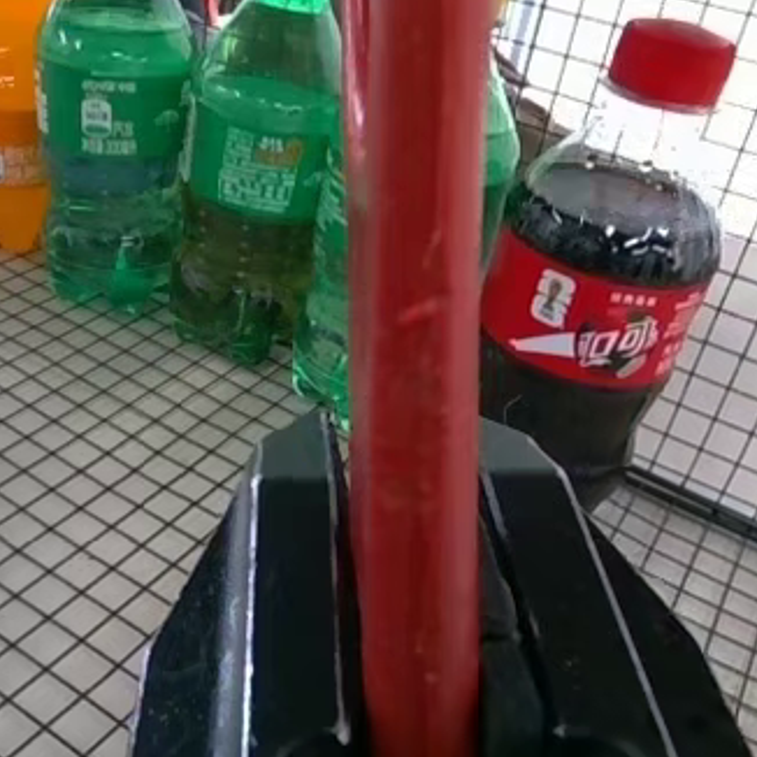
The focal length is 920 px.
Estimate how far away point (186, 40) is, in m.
0.35
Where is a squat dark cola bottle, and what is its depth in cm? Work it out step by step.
Pixel: (609, 240)
Opposite edges: (507, 206), (704, 294)
Size in pixels = √((704 − 507)² + (294 − 206)²) = 216 px
Actual size ≈ 5.9 cm
Depth = focal length × actual size ÷ size in pixels = 920 × 5.9 ÷ 216 = 25.1 cm
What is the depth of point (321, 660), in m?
0.06
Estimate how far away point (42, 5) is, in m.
0.37
